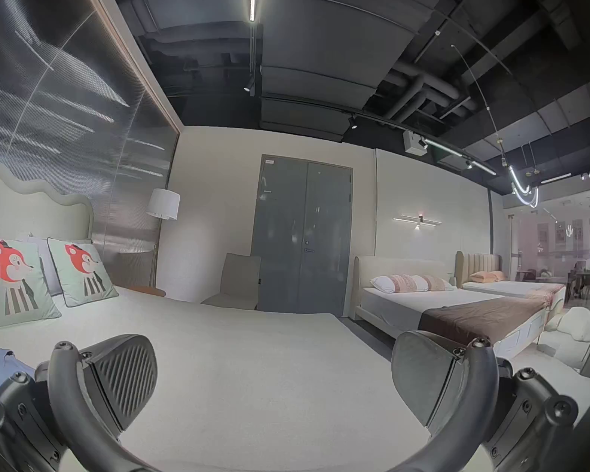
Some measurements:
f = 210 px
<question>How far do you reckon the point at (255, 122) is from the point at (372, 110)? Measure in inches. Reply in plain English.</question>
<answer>A string stretched from the point at (255, 122) to the point at (372, 110) would measure 85in.</answer>
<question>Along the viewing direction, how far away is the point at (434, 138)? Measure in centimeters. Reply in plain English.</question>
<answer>The range from the camera to the point at (434, 138) is 263cm.</answer>
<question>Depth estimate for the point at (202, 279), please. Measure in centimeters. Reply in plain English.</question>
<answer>The camera is separated from the point at (202, 279) by 275cm.</answer>
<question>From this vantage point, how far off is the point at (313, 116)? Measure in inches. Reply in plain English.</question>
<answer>Looking through the camera, the point at (313, 116) is about 106in away.</answer>
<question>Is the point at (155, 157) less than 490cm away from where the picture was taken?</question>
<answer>Yes</answer>
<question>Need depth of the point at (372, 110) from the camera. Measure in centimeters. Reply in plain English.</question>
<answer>Measured from the camera, the point at (372, 110) is 335cm away.</answer>
